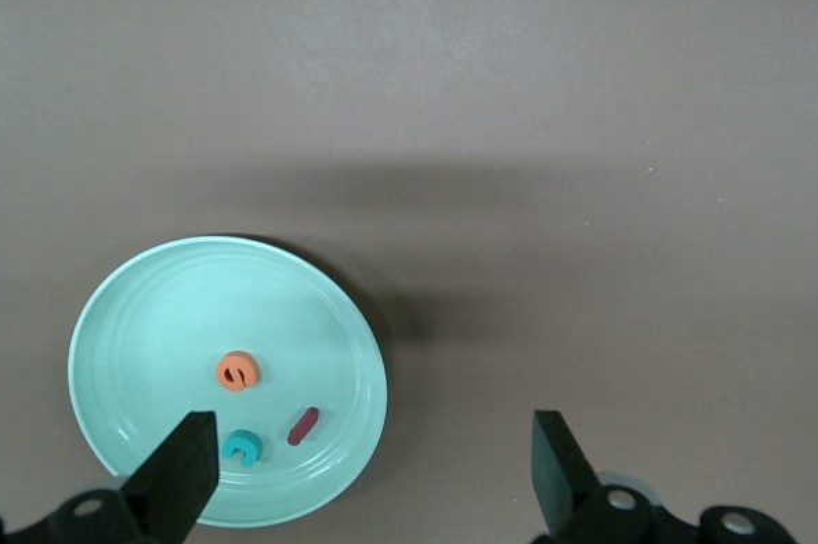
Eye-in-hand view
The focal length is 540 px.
Which direction and how far sideways to align the fingertips with the green plate at [130, 325]?
(A) left: 6.6 in
(B) right: 6.6 in
Answer:
(A)
How far does the arm still need to advance before the fingertips are even with the green plate at [130, 325]?
(A) 6.8 in
(B) 10.6 in
Answer:
(A)
